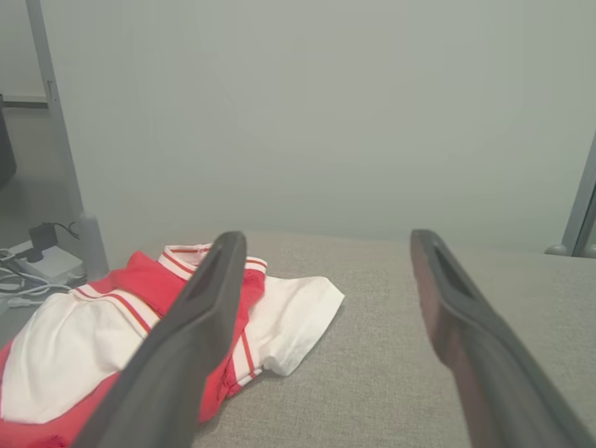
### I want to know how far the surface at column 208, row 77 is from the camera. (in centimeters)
70.7

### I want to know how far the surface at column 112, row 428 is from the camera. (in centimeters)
6.3

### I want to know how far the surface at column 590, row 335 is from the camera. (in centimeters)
34.2

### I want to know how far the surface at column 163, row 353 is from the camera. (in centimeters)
7.6

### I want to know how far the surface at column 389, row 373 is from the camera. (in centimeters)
31.8

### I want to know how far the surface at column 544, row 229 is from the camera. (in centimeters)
74.0

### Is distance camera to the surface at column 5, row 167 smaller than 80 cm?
No

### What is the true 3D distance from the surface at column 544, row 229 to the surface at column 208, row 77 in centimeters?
66.2

